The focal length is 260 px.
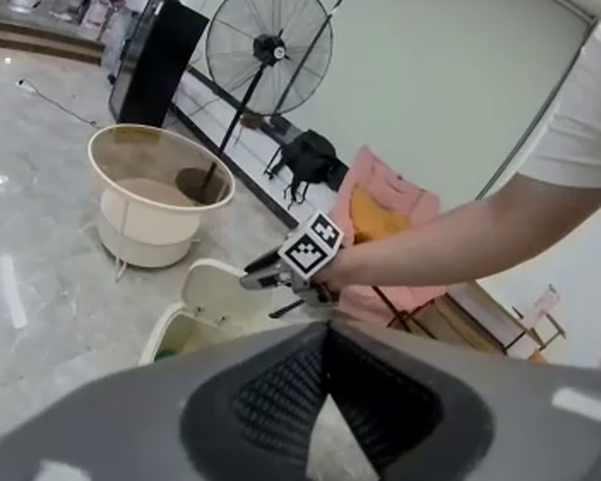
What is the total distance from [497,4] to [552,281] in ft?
6.18

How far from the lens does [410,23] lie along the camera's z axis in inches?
53.76

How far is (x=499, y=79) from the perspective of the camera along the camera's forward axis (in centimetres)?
120.4

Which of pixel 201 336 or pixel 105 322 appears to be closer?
pixel 201 336

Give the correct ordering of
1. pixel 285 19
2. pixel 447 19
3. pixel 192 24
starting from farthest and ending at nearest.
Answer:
1. pixel 192 24
2. pixel 447 19
3. pixel 285 19

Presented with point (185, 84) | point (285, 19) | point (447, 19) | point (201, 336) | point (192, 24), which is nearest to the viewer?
point (201, 336)

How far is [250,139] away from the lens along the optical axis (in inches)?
80.16

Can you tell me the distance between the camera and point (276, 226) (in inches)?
75.42

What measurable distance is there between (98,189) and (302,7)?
4.930ft

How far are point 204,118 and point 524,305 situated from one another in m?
2.95

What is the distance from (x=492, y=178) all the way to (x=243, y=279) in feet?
5.55

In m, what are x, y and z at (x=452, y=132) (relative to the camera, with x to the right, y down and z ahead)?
(1.019, -0.698, 1.449)

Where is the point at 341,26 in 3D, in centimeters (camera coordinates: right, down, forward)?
(31.3, -169.8, 160.9)

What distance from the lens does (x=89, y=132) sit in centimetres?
145.3

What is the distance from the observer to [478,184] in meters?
1.45

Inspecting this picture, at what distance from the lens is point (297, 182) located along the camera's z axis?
73.10 inches

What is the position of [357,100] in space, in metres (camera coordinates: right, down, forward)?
(0.419, -1.044, 1.709)

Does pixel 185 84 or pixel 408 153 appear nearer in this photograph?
pixel 408 153

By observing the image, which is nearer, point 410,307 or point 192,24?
point 410,307

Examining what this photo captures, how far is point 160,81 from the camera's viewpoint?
65.34 inches

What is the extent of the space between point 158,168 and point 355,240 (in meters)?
1.04

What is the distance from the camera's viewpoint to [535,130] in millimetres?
1157

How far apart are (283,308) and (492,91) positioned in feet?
6.11
